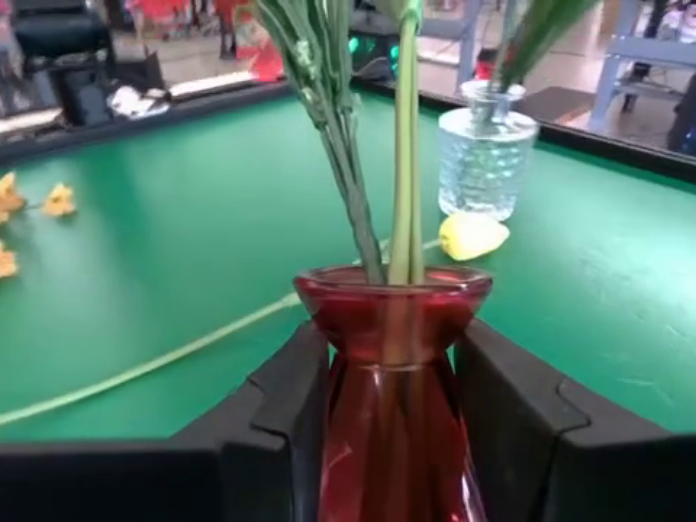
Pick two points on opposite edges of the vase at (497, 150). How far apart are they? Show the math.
Actual size ≈ 6.8 cm
Edge pixels: (441, 144), (530, 154)
Apparent size = √((530 − 441)² + (154 − 144)²) = 90 px
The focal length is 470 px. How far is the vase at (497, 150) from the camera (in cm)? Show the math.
Depth = focal length × actual size ÷ apparent size = 470 × 6.8 ÷ 90 = 35.5 cm
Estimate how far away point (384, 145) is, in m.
0.560
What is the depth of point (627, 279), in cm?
33.1
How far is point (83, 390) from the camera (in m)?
0.261
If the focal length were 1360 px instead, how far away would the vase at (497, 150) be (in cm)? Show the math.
Depth = focal length × actual size ÷ apparent size = 1360 × 6.8 ÷ 90 = 102.8 cm
